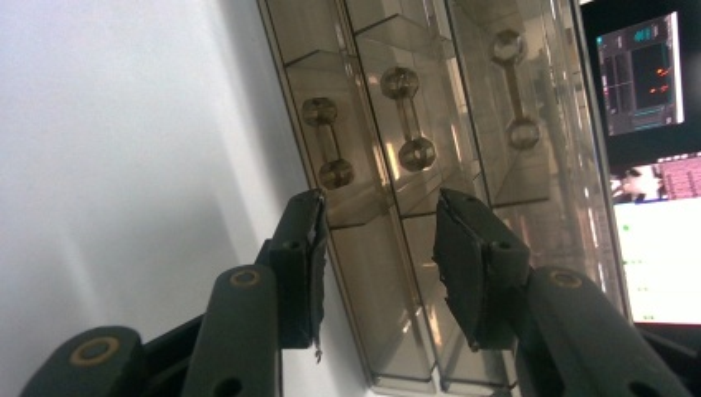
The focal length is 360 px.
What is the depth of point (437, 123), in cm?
12.4
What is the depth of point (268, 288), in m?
0.07
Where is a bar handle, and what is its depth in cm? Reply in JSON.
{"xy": [409, 118], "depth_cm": 12.8}
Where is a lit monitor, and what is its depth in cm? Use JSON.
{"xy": [645, 75], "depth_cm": 130.8}
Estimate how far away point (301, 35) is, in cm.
14.1
